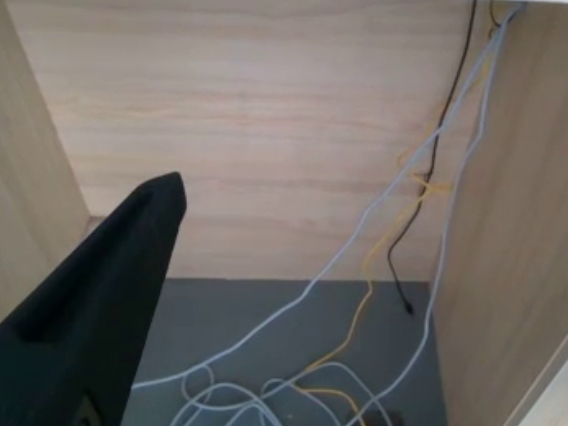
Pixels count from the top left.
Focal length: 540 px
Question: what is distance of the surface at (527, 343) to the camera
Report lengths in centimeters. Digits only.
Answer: 68.3

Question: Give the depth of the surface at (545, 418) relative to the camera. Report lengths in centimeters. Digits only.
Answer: 68.2

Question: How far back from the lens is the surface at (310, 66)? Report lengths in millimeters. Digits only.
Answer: 885

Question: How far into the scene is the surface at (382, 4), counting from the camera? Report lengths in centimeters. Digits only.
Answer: 80.1

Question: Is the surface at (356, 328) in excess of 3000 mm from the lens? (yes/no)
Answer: no

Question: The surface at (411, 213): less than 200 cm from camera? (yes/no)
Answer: yes

